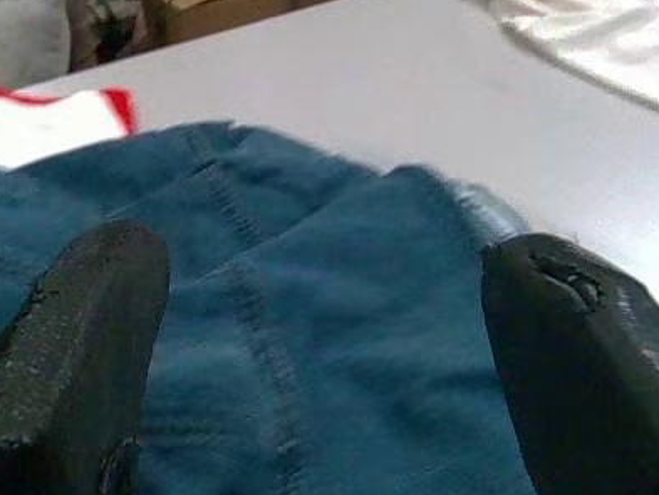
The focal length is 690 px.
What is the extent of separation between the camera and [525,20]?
1.861 ft

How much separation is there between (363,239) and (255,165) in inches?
3.00

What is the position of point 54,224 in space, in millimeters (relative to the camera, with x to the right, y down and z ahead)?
(-112, -9, 271)

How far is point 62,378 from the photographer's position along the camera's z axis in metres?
0.062

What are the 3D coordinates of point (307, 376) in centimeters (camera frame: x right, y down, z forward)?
(-0.8, 4.4, 23.6)

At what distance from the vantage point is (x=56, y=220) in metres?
0.273

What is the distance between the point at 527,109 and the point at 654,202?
0.402ft

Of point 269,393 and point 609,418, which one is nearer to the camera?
point 609,418

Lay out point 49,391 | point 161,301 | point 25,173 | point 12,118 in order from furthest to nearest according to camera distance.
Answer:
point 12,118 → point 25,173 → point 161,301 → point 49,391

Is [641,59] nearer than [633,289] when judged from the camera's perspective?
No

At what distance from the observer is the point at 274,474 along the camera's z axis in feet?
0.644

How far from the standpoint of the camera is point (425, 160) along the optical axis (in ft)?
1.357

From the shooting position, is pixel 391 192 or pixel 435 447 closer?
pixel 435 447

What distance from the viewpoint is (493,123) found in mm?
447

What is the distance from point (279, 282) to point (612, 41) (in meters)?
0.365

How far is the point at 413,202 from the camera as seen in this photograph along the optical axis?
0.323 meters

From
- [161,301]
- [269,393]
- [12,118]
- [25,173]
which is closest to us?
[161,301]

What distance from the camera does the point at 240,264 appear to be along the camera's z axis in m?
0.274

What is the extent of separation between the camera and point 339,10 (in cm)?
66.8

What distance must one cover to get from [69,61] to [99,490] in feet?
4.043

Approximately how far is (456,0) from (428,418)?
0.522m

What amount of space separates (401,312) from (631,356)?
200 mm

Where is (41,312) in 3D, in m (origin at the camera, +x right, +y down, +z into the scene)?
(-0.030, 0.007, 0.069)
